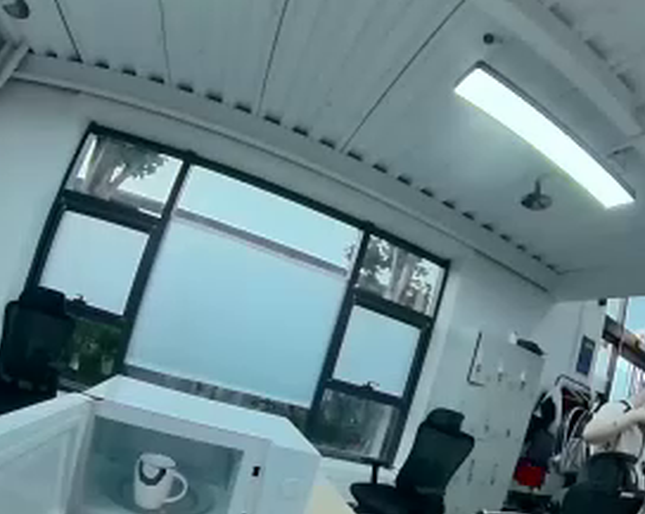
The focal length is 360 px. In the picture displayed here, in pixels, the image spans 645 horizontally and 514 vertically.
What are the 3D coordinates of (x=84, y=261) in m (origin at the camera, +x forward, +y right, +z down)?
(2.692, -1.938, -0.057)

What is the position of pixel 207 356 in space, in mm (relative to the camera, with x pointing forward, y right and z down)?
(2787, -955, 785)

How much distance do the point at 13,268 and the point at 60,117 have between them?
51.48 inches

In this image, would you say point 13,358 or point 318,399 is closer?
point 13,358

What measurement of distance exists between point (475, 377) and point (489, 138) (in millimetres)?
1818

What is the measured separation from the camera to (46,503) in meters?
0.37

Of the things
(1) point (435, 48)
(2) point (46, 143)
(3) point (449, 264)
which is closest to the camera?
(1) point (435, 48)

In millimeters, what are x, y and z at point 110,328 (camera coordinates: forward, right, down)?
(2604, -1704, 488)

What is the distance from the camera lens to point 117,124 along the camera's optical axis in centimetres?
291.4

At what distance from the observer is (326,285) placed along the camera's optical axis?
3221 millimetres

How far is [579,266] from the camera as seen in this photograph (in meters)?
3.29

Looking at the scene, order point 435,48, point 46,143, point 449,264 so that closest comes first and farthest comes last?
point 435,48 < point 46,143 < point 449,264

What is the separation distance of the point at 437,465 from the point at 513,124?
2.07 m

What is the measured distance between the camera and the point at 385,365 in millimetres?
3183

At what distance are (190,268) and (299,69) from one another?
1.70 meters

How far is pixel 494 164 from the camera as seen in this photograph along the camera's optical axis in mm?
2565

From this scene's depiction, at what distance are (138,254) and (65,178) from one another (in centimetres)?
92.4

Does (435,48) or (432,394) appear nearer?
(435,48)

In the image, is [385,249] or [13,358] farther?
[385,249]

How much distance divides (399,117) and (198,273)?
193.4 cm

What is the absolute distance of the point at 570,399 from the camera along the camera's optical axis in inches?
122.24

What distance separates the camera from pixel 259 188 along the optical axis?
324.8 centimetres

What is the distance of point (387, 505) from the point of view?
69.62 inches
